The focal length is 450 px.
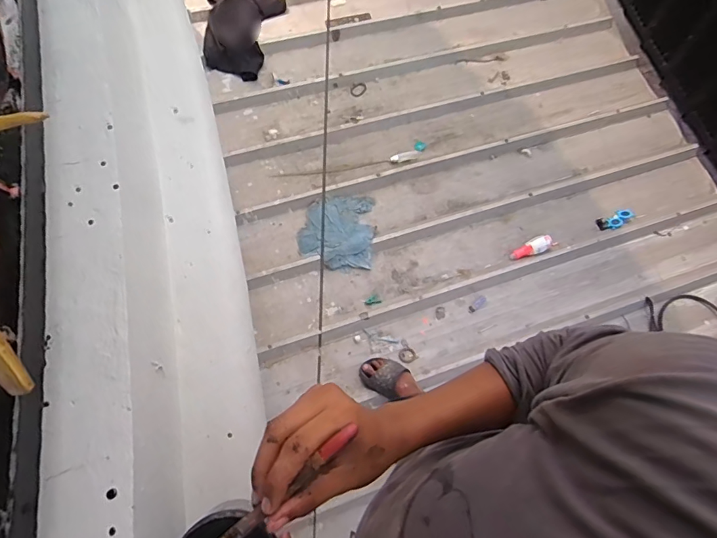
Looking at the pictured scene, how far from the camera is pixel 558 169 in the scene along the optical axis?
1844 millimetres

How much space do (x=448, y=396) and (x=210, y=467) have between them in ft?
0.877

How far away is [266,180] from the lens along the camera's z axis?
1.702 metres

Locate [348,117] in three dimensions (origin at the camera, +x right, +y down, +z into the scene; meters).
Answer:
(-0.041, -0.610, 1.820)

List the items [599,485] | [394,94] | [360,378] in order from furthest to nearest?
[394,94] → [360,378] → [599,485]

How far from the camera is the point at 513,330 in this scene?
1.630 m

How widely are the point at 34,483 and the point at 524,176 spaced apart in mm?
1791

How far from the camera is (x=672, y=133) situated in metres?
1.960

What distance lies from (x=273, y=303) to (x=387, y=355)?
0.430m

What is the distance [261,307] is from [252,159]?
617 mm

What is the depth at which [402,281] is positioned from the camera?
1.617 metres

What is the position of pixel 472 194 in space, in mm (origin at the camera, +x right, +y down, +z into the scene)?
(437, -287, 1734)

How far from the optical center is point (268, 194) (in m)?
1.685

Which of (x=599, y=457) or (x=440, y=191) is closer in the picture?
(x=599, y=457)

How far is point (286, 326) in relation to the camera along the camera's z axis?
5.125 feet

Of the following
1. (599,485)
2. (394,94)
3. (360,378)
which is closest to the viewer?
(599,485)

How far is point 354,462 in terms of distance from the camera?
0.343 meters

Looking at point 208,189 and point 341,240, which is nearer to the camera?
point 208,189

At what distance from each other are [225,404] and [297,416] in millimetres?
206

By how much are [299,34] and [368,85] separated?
36.5 centimetres

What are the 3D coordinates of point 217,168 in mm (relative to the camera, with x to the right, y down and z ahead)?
(-197, -140, 629)

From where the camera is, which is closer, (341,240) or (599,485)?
(599,485)

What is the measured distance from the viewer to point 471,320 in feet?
5.262
